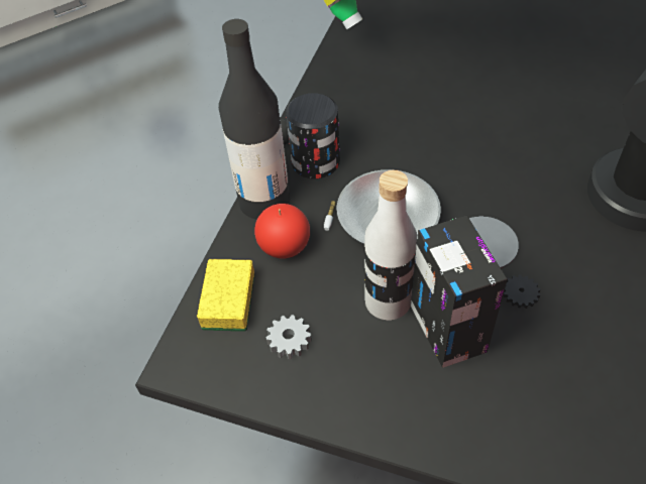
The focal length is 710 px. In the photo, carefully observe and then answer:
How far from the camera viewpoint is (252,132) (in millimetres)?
895

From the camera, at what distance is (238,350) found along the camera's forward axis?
0.899 metres

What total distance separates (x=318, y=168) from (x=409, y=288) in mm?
264

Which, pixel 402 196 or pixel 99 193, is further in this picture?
pixel 99 193

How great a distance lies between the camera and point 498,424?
0.824m

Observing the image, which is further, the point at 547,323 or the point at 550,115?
the point at 550,115

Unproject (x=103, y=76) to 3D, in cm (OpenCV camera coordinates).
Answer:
(-69.6, -52.6, 225.9)

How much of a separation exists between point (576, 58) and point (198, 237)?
102.2 centimetres

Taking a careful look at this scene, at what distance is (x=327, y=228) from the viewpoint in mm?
1005

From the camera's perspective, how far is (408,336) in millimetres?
900

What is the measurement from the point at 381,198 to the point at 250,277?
0.250 m

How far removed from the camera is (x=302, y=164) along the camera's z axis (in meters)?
1.051

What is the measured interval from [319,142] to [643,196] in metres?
0.449

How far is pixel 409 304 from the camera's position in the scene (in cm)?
91.4

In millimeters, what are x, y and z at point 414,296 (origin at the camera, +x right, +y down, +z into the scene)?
(115, 69, 898)

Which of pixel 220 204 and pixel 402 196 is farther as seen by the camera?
pixel 220 204

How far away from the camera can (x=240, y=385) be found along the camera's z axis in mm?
869
